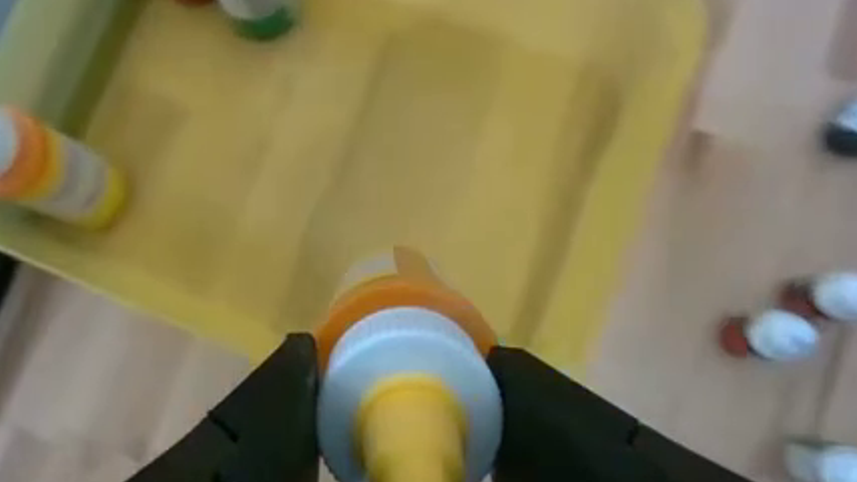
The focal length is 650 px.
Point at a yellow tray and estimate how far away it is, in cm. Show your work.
Location: (446, 125)
Endpoints: (12, 16), (635, 224)
Apparent span = √((635 − 12)² + (224 − 16)²) = 657 px
Real span ≈ 27.7 cm
Distance = focal length × real span / apparent span = 650 × 27.7 / 657 = 27.4 cm
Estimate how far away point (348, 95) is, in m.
0.310
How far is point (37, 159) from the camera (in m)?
0.242
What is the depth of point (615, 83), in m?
0.296
